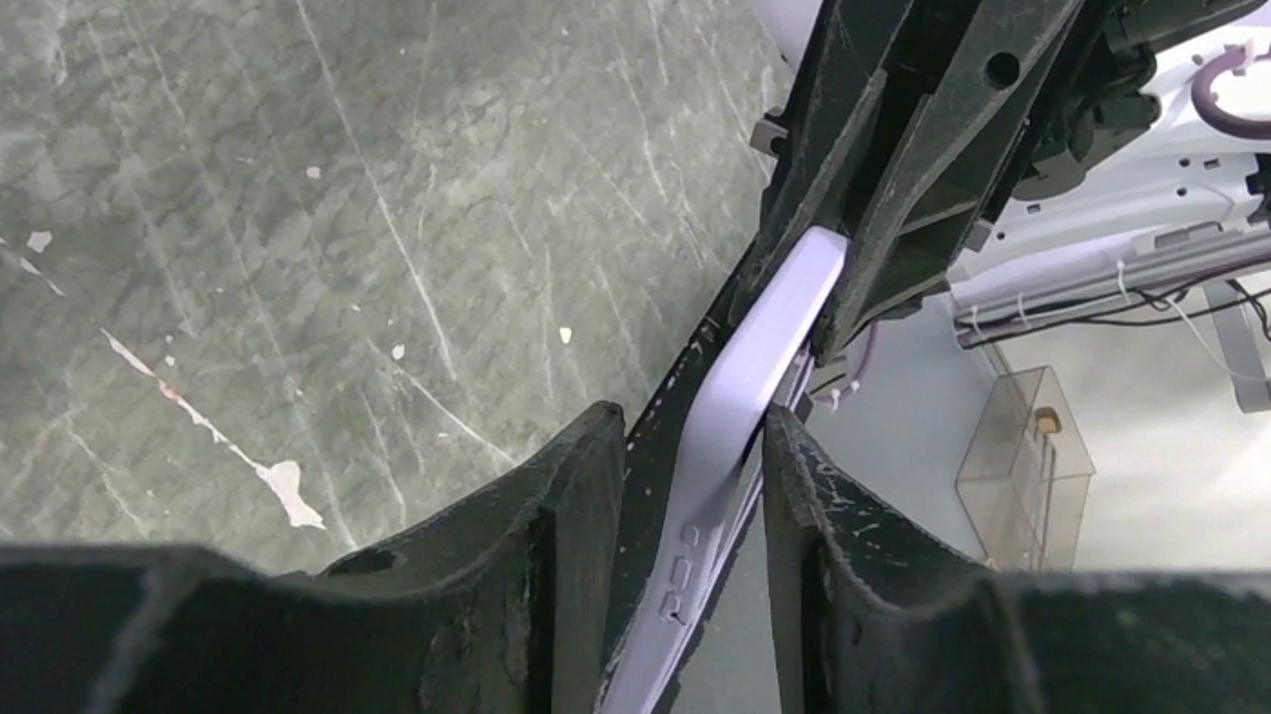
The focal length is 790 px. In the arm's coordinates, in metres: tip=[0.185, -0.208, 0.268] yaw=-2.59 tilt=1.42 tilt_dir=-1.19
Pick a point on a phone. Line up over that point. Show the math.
Phone: pixel (755, 365)
Going straight down, the gripper lands at: (691, 417)
Offset right in the picture ≈ -0.001 m
Offset up in the picture ≈ 0.006 m
Picture right, in the arm's axes = (cos(yaw), sin(yaw)) = (cos(-2.59), sin(-2.59)) = (-0.852, -0.524)
Picture up, in the arm's axes = (-sin(yaw), cos(yaw)) = (0.524, -0.852)
Move = offset right · picture right + offset up · picture up = -0.001 · (-0.852, -0.524) + 0.006 · (0.524, -0.852) = (0.004, -0.005) m
Goal = tip + move = (0.185, -0.208) + (0.004, -0.005) = (0.189, -0.213) m
Distance to move = √(0.004² + (-0.005)²) = 0.006 m
Lined up before moving (within 0.02 m)? 0.006 < 0.02, so yes
